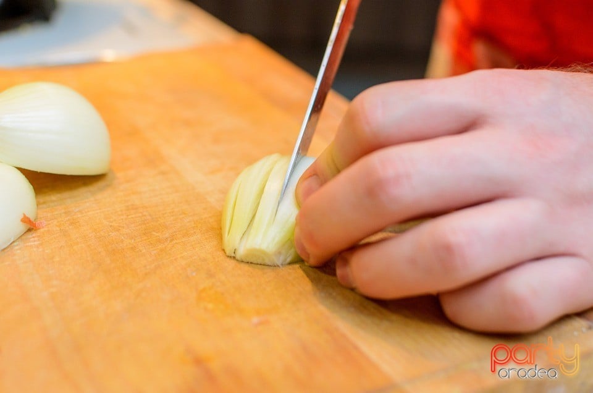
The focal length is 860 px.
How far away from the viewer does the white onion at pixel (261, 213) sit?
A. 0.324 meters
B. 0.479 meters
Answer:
A.
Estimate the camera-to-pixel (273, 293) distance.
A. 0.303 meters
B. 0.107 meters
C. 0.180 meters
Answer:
A.
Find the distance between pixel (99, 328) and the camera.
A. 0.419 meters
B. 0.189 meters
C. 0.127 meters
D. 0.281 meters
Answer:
D.
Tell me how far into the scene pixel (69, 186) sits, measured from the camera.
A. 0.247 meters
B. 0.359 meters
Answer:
B.
